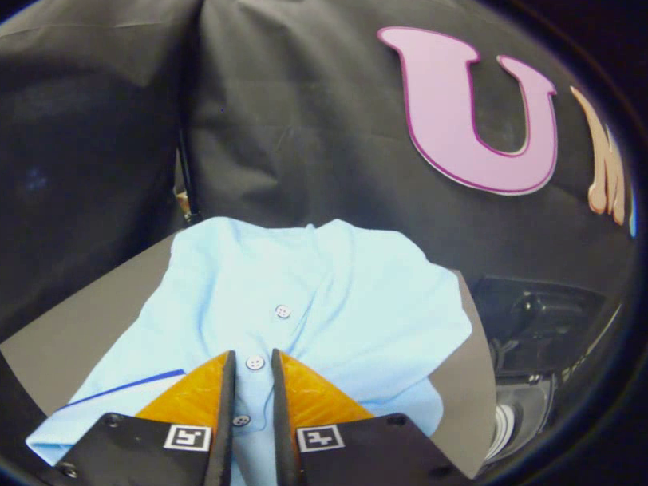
Guess how far the spot at column 394, row 137 is from the lens. Answer: 342 mm
For my depth test, please say which of the spot at column 183, row 133 and the spot at column 220, row 81 is the farther object. Answer: the spot at column 183, row 133
Estimate the distance from the camera to the spot at column 186, row 405. Answer: 70 mm
From where this photo was taken, how far away is the spot at column 280, row 69? Answer: 287 mm
Which has the lower depth value, the spot at column 42, row 259 or the spot at column 204, row 89? Answer: the spot at column 42, row 259
distance from the spot at column 394, row 137 to the spot at column 204, row 89? Answer: 282 mm
